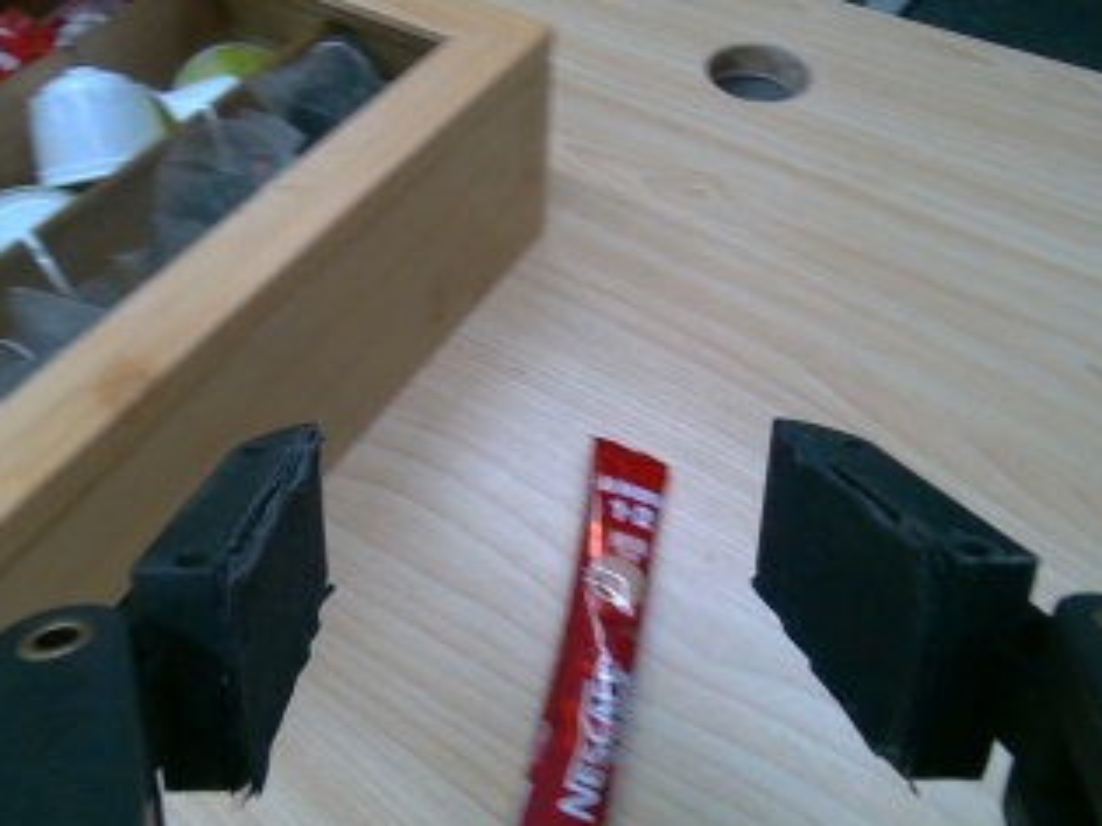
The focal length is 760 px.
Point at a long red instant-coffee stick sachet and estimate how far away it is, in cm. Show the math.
Pixel: (578, 740)
Opposite edges: (563, 639), (635, 654)
Apparent size = √((635 − 563)² + (654 − 639)²) = 74 px
Physical size ≈ 2.0 cm
Depth = focal length × physical size / apparent size = 760 × 2.0 / 74 = 20.5 cm
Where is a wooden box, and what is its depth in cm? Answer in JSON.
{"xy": [278, 330], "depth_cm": 19.3}
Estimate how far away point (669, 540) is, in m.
0.234
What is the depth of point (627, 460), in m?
0.241
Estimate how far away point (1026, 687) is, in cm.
6.5
